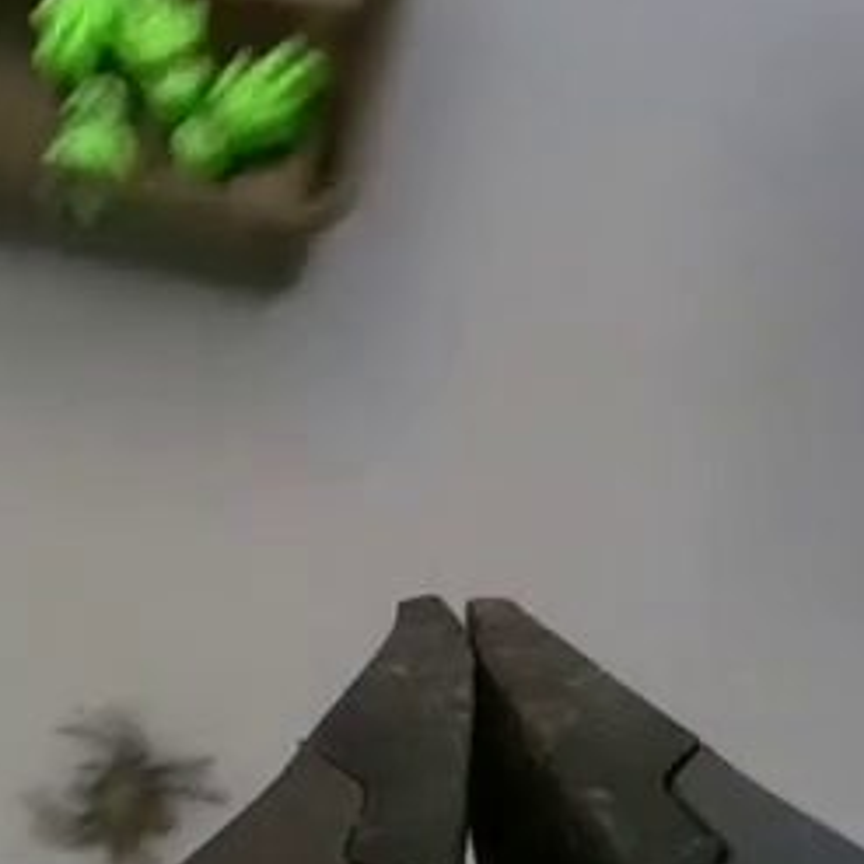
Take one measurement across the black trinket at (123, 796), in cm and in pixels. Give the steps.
Actual size ≈ 2.2 cm
Opposite edges: (90, 852), (154, 744)
Size in the image = √((154 − 90)² + (852 − 744)²) = 126 px
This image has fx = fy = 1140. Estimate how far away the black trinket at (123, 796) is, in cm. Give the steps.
Depth = focal length × actual size / size in the image = 1140 × 2.2 / 126 = 19.9 cm
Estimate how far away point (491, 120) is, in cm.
26.1
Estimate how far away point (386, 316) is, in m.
0.244
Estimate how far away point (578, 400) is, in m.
0.237
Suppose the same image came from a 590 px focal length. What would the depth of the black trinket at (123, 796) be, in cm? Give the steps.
Depth = focal length × actual size / size in the image = 590 × 2.2 / 126 = 10.3 cm
